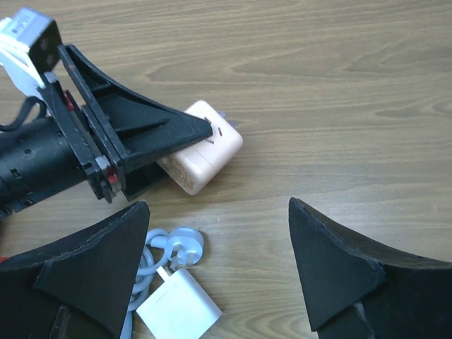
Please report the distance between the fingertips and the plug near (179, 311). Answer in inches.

5.6

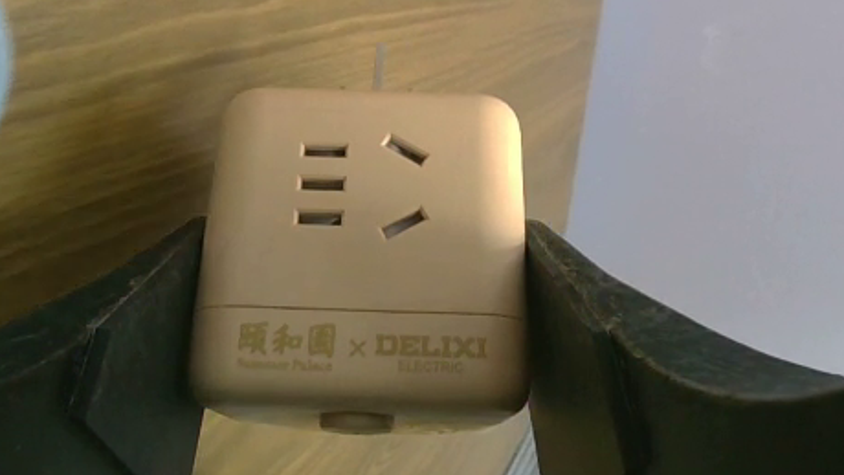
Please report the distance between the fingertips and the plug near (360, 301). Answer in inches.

1.4

